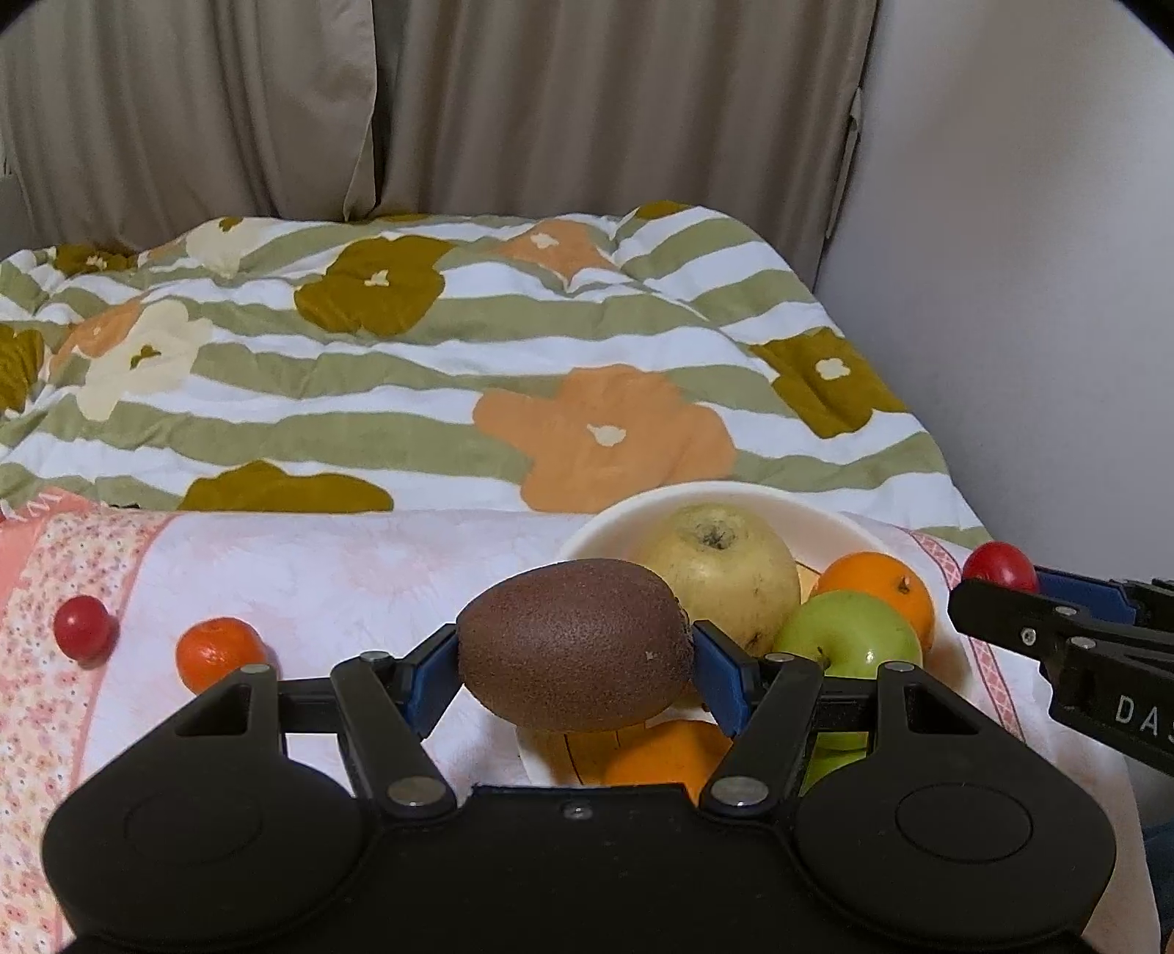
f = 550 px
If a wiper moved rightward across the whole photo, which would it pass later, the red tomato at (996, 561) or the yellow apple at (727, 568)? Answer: the red tomato
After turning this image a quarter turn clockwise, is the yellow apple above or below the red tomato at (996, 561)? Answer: above
